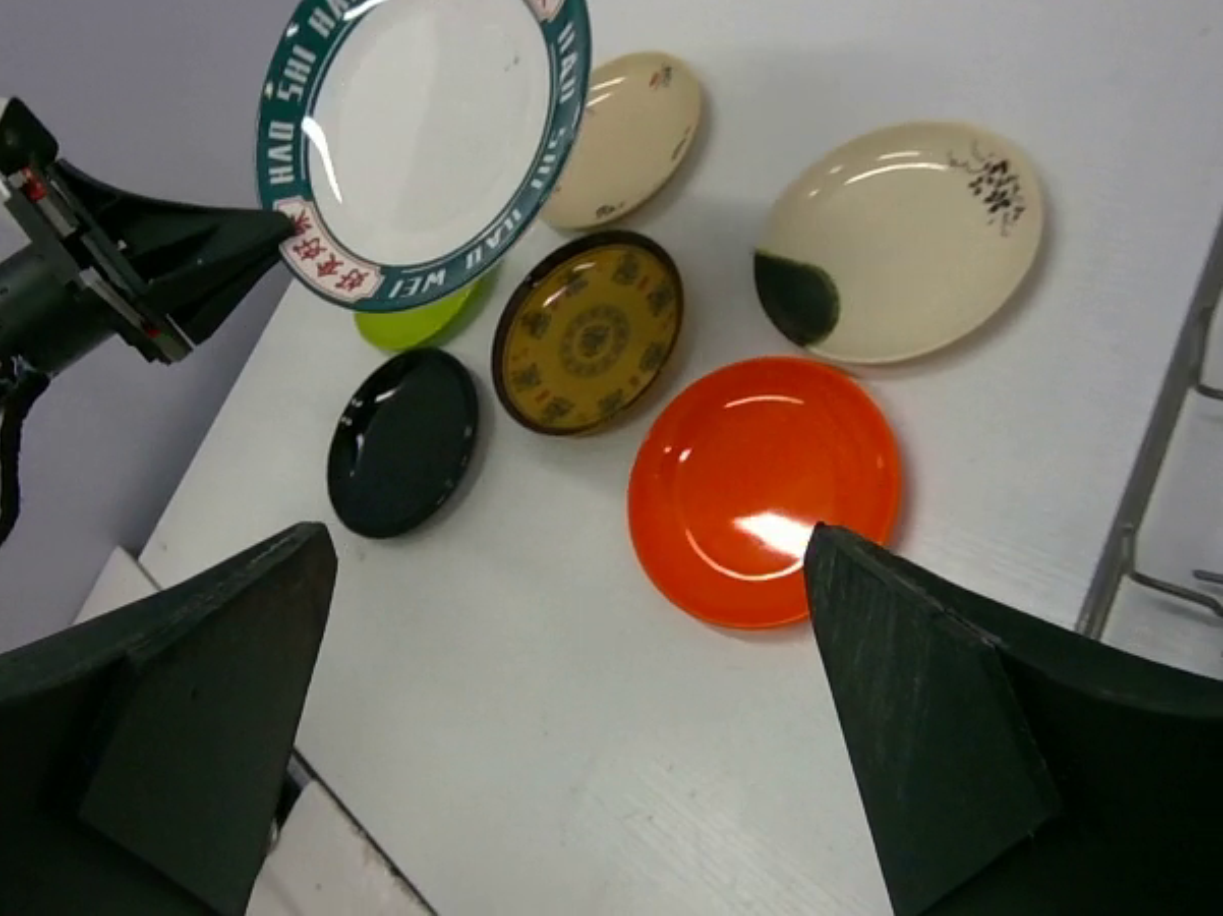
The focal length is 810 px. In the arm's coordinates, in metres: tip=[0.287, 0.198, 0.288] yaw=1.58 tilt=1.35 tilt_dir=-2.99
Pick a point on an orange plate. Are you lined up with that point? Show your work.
Orange plate: pixel (766, 489)
Going straight down, the gripper lands at: (906, 698)
Gap right in the picture ≈ -0.053 m
Gap up in the picture ≈ 0.111 m
Picture right, in the arm's axes = (cos(yaw), sin(yaw)) = (cos(1.58), sin(1.58)) = (-0.009, 1.000)
Picture up, in the arm's axes = (-sin(yaw), cos(yaw)) = (-1.000, -0.009)
Move = gap right × picture right + gap up × picture up = -0.053 × (-0.009, 1.000) + 0.111 × (-1.000, -0.009) = (-0.111, -0.054) m
Goal = tip + move = (0.287, 0.198) + (-0.111, -0.054) = (0.176, 0.144) m
Distance to move = √((-0.111)² + (-0.054)²) = 0.123 m
Lined up (within 0.02 m)? 0.123 ≥ 0.02, so no
